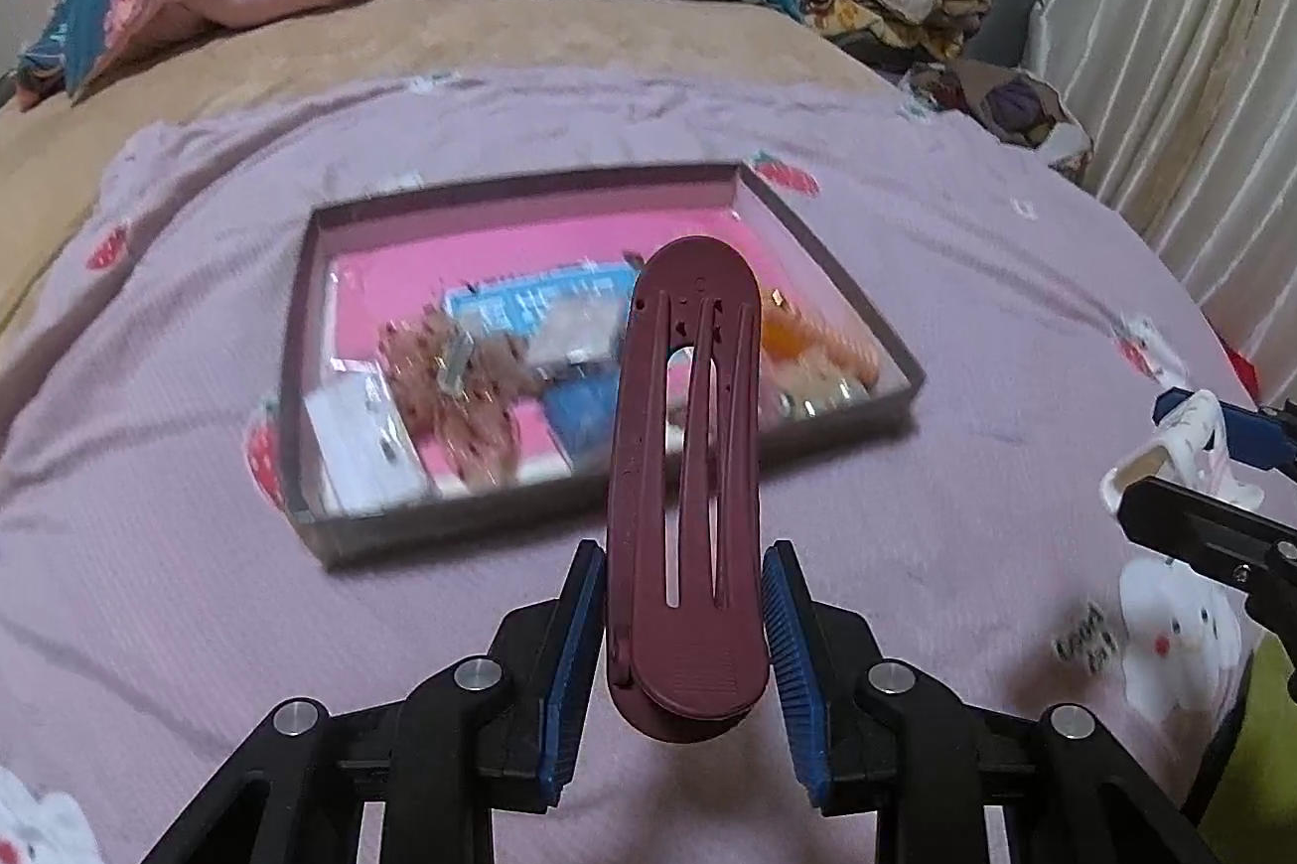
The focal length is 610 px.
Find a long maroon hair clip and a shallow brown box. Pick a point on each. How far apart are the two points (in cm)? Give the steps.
Long maroon hair clip: at (688, 466), depth ≈ 12.5 cm
Shallow brown box: at (311, 376), depth ≈ 26.9 cm
Difference in the image plane ≈ 19.1 cm
Depth difference = 26.9 - 12.5 = 14.4 cm
Total distance = √(difference in the image plane² + depth difference²) = √(19.1² + 14.4²) = 23.9 cm
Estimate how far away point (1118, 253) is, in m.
0.518
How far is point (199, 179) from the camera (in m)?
0.360
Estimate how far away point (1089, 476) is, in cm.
31.7
